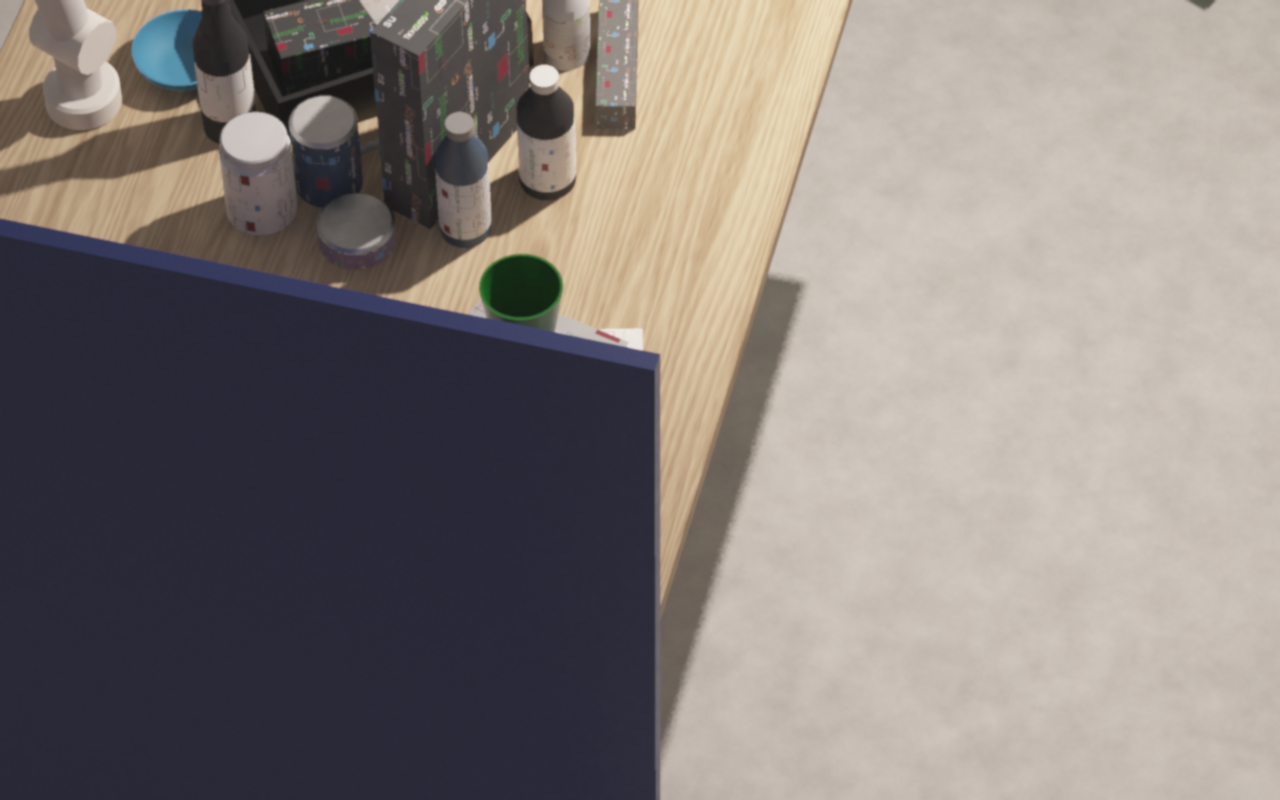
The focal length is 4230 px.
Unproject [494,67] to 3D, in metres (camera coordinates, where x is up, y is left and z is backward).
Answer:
(0.359, 0.157, -4.560)

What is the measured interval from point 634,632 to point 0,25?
190.1 cm

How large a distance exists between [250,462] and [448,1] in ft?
1.848

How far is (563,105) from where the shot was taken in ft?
14.879

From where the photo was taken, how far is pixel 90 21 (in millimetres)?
4594

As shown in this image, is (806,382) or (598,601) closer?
(598,601)

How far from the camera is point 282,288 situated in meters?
3.955

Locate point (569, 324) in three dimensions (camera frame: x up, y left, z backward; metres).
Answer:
(0.080, 0.075, -4.494)

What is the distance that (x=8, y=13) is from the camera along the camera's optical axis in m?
5.787

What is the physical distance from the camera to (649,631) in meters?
4.247

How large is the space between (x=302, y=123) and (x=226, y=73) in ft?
0.348

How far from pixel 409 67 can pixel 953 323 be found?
1.263m

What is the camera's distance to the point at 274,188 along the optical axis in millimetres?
4542

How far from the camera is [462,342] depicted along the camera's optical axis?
12.924 ft

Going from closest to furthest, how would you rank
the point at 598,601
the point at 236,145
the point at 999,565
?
1. the point at 598,601
2. the point at 236,145
3. the point at 999,565

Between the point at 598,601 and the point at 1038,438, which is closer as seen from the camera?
the point at 598,601

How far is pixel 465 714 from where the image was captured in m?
4.466
